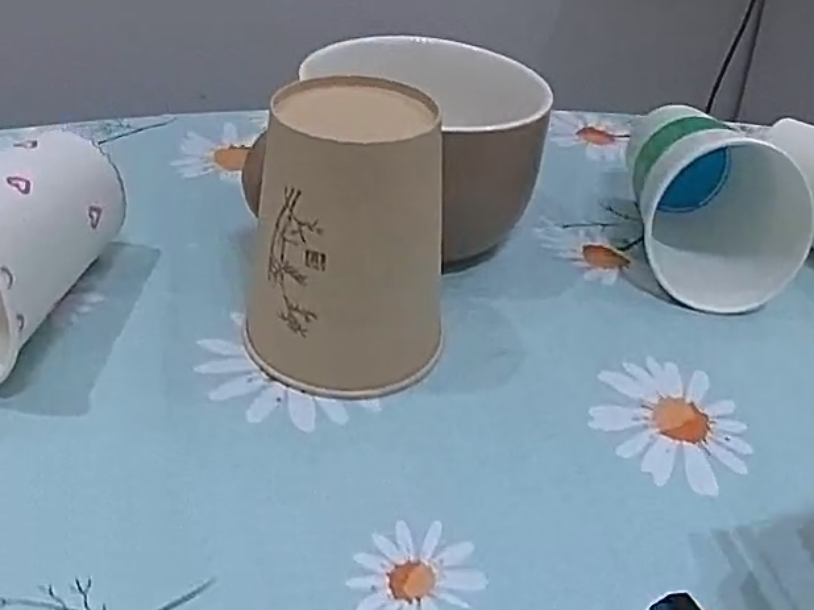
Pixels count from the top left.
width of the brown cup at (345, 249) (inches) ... 2
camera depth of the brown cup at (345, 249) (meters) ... 0.23
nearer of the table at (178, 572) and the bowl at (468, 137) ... table
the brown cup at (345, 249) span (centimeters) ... 10
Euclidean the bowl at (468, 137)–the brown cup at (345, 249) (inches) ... 3
